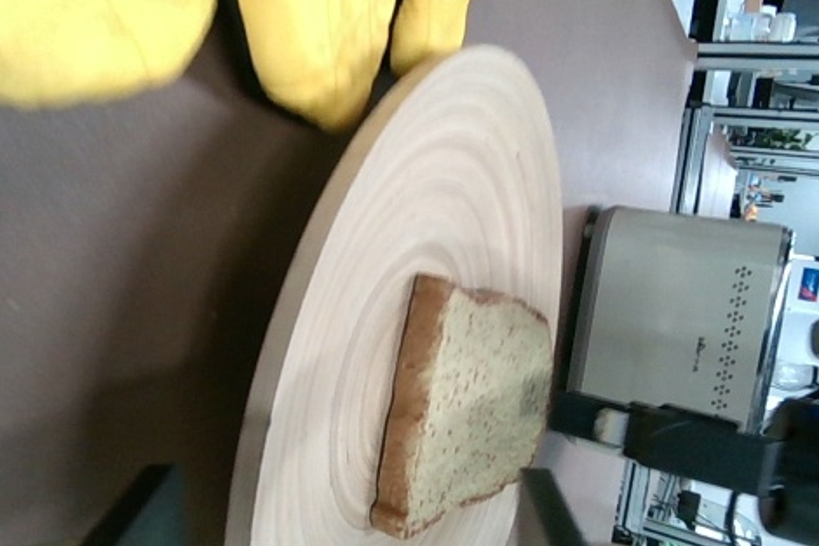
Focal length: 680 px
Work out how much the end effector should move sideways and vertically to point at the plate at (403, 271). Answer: right by 0.015 m, then up by 0.047 m
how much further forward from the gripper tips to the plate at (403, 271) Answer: 0.127 m
